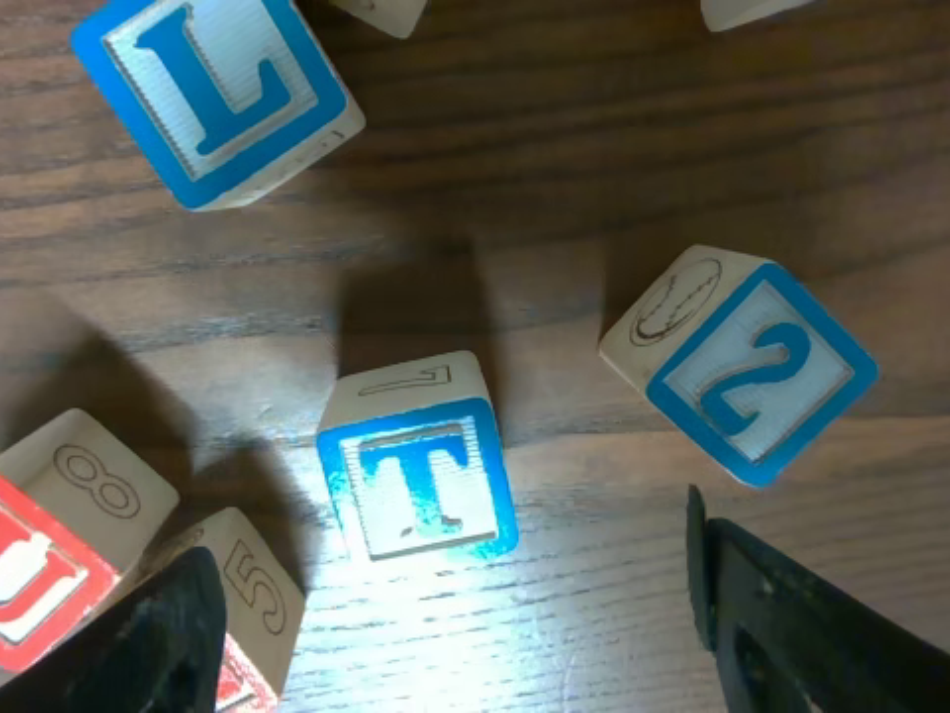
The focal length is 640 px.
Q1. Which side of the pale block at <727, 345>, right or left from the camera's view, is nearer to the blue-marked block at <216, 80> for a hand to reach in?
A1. Left

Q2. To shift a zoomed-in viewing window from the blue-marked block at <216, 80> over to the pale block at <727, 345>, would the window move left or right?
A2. Right

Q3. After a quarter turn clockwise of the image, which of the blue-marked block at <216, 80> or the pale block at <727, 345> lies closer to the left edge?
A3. The pale block

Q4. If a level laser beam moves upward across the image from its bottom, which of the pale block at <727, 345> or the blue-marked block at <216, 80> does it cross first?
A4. The pale block

